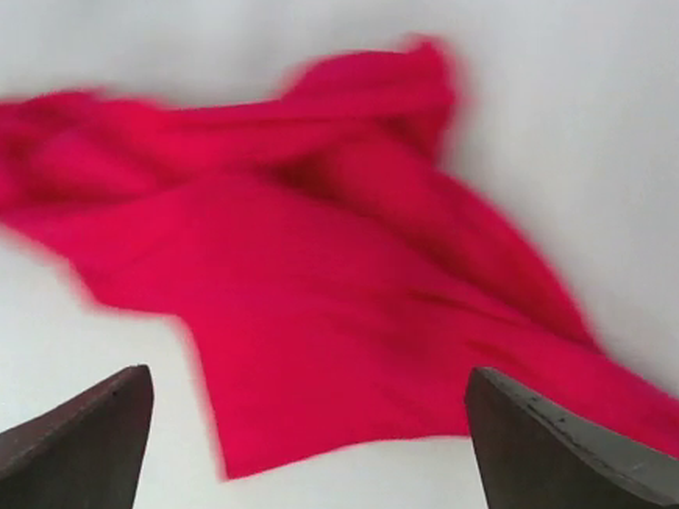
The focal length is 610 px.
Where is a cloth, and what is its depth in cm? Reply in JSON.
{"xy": [342, 281], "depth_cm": 36.2}
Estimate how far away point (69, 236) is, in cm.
40.0
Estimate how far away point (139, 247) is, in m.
0.393
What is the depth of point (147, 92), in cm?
40.5
